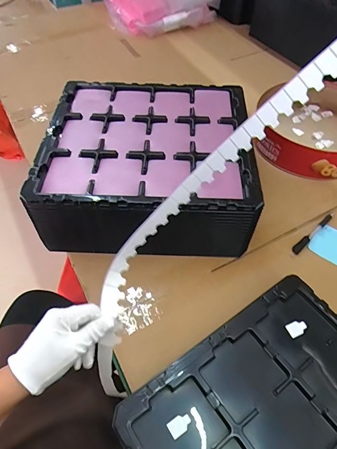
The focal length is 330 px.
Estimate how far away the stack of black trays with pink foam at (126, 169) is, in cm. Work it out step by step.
Edges: (19, 193), (263, 193)
True size across the line of sight ≈ 47.5 cm
Apparent size = 263 - 19 = 244 px
Distance = focal length · true size / apparent size = 330 · 47.5 / 244 = 64.2 cm
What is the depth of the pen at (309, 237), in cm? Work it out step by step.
Edges: (293, 253), (332, 214)
True size across the line of sight ≈ 10.6 cm
Apparent size = √((332 - 293)² + (253 - 214)²) = 55 px
Distance = focal length · true size / apparent size = 330 · 10.6 / 55 = 63.6 cm
